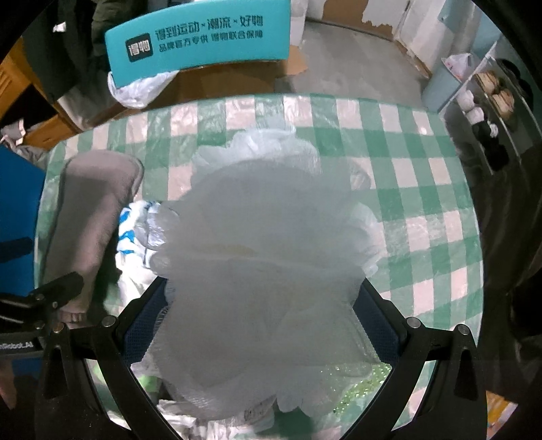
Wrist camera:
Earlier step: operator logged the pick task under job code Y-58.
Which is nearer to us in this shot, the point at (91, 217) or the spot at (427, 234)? point at (91, 217)
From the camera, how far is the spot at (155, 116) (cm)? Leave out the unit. 19.0
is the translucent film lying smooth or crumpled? crumpled and puffed up
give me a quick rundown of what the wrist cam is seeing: A table with a green and white checked cloth has a big crumpled sheet or bag of translucent whitish film in the middle, with black gripper fingers in front of it. To the left are a grey soft-looking item and something with blue and white stripes, and a teal box with printed text sits at the top edge. Shelves holding small items are at the right.
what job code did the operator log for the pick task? The pick task was logged under job code Y-58.
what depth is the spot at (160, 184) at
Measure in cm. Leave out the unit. 18.9
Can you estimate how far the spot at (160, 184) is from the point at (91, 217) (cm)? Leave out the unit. 7.7
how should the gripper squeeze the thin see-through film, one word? Gently
